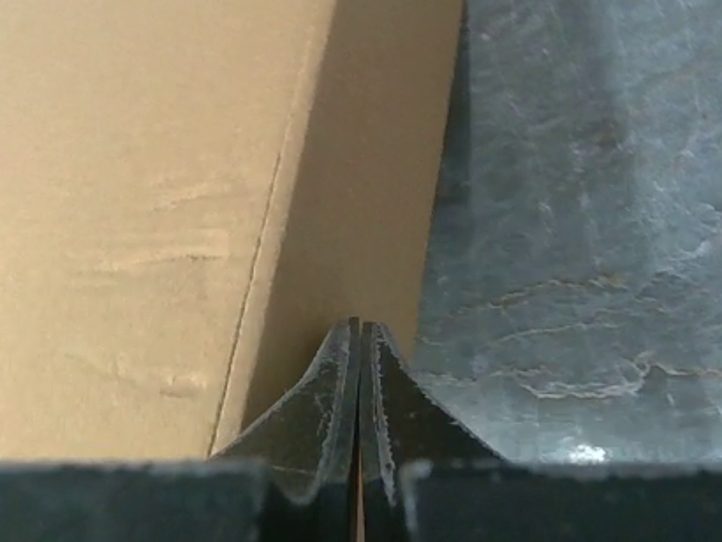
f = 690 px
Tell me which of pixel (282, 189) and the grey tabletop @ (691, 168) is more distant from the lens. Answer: The grey tabletop @ (691, 168) is more distant.
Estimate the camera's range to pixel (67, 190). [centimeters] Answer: Roughly 18.2 centimeters from the viewpoint.
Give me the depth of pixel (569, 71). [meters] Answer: About 0.199 meters.
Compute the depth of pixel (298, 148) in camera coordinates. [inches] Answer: It's roughly 5.7 inches from the lens.
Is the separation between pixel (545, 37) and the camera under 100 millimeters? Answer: No.
